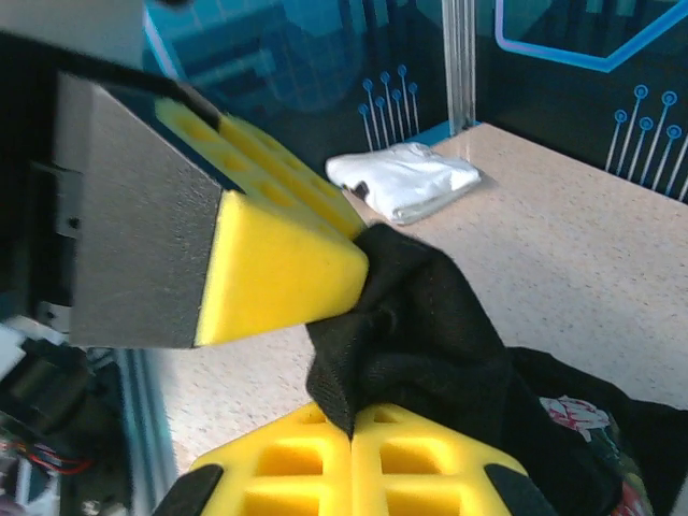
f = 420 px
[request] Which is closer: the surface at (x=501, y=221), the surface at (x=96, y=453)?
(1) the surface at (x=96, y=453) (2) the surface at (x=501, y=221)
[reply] (1) the surface at (x=96, y=453)
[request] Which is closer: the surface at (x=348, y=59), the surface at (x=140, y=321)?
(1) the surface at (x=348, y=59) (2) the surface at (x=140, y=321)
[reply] (2) the surface at (x=140, y=321)
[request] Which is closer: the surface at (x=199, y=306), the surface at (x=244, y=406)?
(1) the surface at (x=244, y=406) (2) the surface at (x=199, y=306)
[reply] (2) the surface at (x=199, y=306)
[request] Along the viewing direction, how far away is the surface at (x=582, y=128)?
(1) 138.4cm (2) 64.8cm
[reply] (2) 64.8cm
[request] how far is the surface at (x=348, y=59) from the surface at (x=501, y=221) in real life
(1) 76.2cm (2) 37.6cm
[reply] (2) 37.6cm
